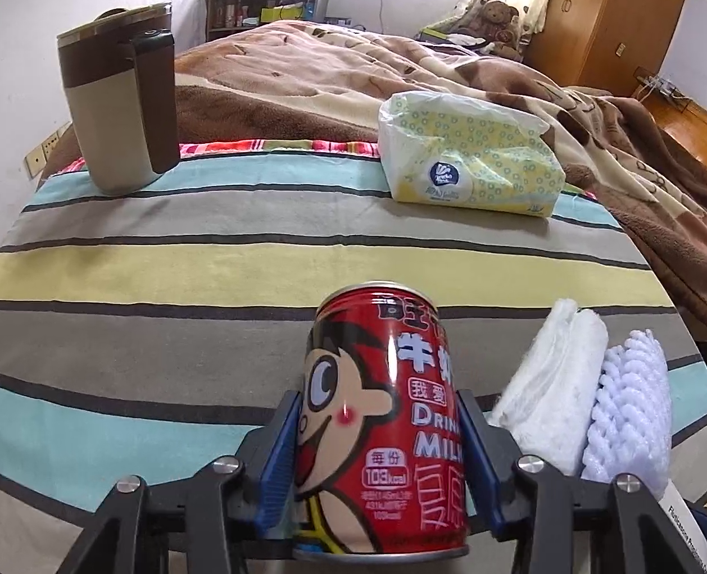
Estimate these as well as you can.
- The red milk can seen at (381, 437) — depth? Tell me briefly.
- Maybe 8.3 centimetres.
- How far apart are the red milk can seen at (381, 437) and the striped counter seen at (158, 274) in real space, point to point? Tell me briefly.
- 14.5 centimetres
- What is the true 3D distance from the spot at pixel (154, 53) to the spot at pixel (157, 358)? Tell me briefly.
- Looks like 16.2 centimetres.
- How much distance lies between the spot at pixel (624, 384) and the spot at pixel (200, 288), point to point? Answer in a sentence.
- It's about 20.3 centimetres.
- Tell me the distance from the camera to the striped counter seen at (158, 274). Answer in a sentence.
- Its depth is about 16.4 centimetres.
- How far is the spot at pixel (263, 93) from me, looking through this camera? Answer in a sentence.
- That's 42.7 centimetres.
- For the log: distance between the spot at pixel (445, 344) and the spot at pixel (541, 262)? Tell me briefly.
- About 14.1 centimetres, straight-line.
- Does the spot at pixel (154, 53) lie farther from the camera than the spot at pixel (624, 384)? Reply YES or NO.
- YES.
